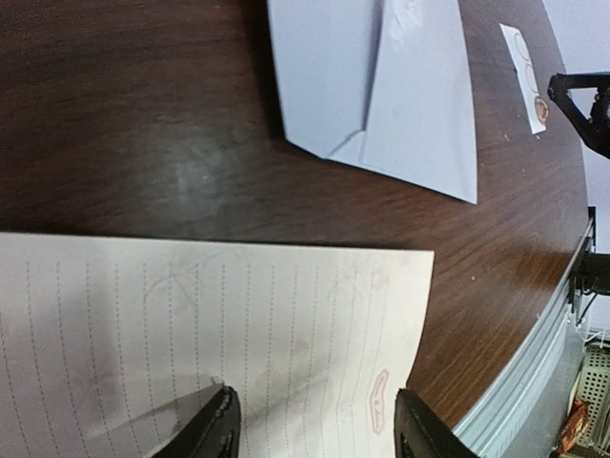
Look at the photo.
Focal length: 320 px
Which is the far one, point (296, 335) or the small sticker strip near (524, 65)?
the small sticker strip near (524, 65)

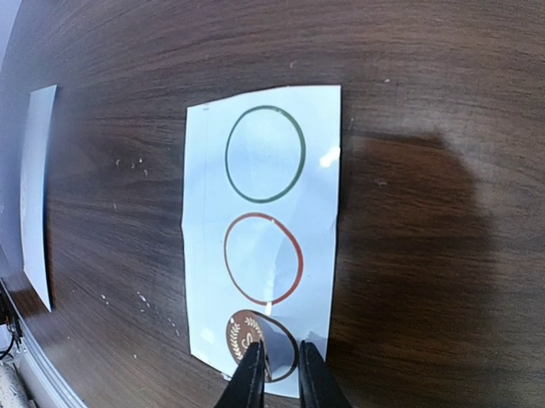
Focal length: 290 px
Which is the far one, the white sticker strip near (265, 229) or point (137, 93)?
point (137, 93)

